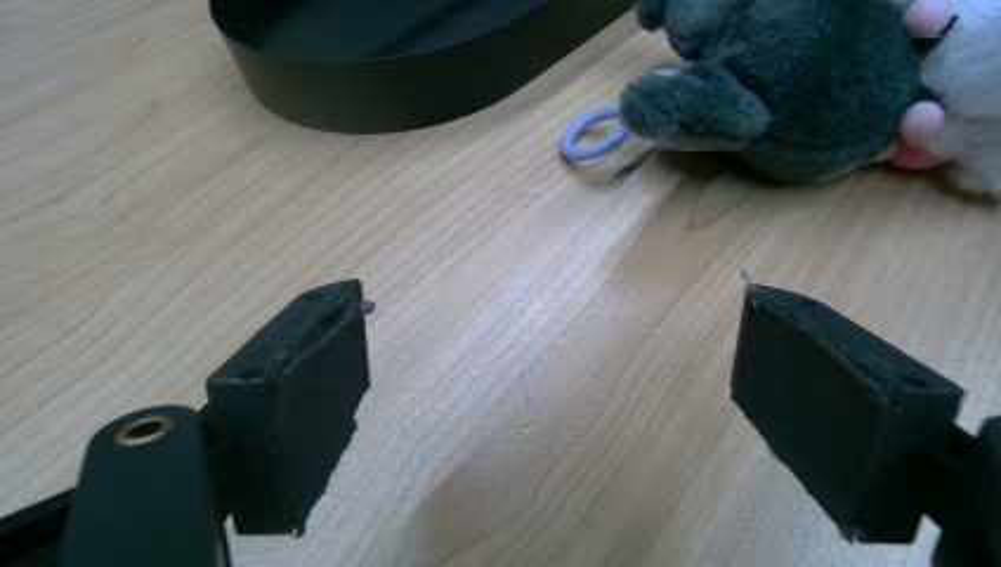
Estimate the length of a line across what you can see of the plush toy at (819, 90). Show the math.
Physical size ≈ 8.4 cm
Edges: (626, 90), (926, 90)
Apparent size = 926 - 626 = 300 px
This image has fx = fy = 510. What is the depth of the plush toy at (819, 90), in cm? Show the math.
Distance = focal length * physical size / apparent size = 510 * 8.4 / 300 = 14.3 cm
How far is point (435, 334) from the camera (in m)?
0.15
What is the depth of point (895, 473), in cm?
6.4
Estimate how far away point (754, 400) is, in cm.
8.9
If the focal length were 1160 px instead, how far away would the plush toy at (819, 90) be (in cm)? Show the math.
Distance = focal length * physical size / apparent size = 1160 * 8.4 / 300 = 32.5 cm
